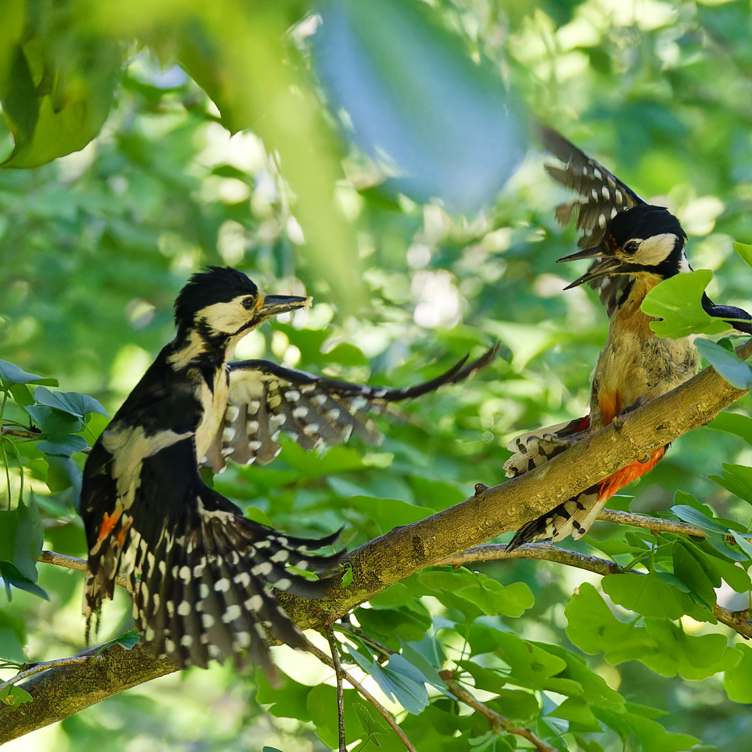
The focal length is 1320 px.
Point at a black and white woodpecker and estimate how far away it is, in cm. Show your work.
Pixel: (629, 337)
Endpoints: (579, 537), (629, 188)
Span in the image = √((629 - 579)² + (537 - 188)²) = 353 px
Physical span ≈ 19.8 cm
Depth = focal length · physical span / span in the image = 1320 · 19.8 / 353 = 74.0 cm
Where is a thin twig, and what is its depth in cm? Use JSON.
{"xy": [721, 617], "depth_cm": 65.5}
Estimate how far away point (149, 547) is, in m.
0.67
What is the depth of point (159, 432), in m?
0.69
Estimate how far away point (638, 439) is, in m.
0.59
